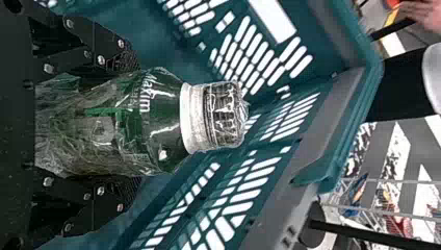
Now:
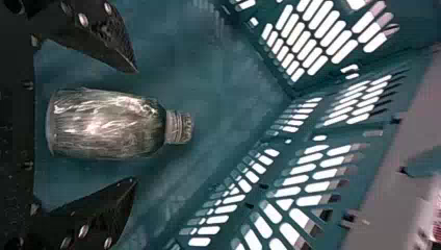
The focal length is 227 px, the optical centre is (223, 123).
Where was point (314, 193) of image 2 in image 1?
[235, 202]
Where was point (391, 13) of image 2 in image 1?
[304, 47]
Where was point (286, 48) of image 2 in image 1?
[230, 70]
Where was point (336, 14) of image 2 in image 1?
[265, 45]
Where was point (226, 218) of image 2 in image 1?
[169, 228]
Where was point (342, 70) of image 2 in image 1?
[277, 90]
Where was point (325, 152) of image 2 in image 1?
[250, 166]
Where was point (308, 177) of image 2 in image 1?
[234, 189]
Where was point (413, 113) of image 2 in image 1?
[309, 133]
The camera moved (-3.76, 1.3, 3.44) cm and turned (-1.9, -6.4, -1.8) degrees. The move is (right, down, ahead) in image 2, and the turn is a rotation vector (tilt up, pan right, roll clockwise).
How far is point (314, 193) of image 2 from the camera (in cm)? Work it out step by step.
Same point in image 1: (235, 202)
Lens distortion: small
Corrected for the turn = (235, 202) rotated by (1.9, 6.4, 1.8) degrees = (258, 195)
Parallax in x = 258 - 314 = -56 px
Pixels from centre = 258 - 223 = 35 px
Depth = (focal length * move right - pixels from centre * move ahead) / parallax = (227 * (-3.76) - 35 * 3.44) / (-56) = (-853.52 - 120.4) / (-56) = -973.92 / (-56) = 17.4 cm
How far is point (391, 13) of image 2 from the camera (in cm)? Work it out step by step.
Same point in image 1: (304, 47)
Lens distortion: small
Corrected for the turn = (304, 47) rotated by (1.9, 6.4, 1.8) degrees = (338, 38)
Parallax in x = 338 - 391 = -53 px
Pixels from centre = 338 - 223 = 115 px
Depth = (focal length * move right - pixels from centre * move ahead) / parallax = (227 * (-3.76) - 115 * 3.44) / (-53) = (-853.52 - 395.6) / (-53) = -1249.12 / (-53) = 23.6 cm
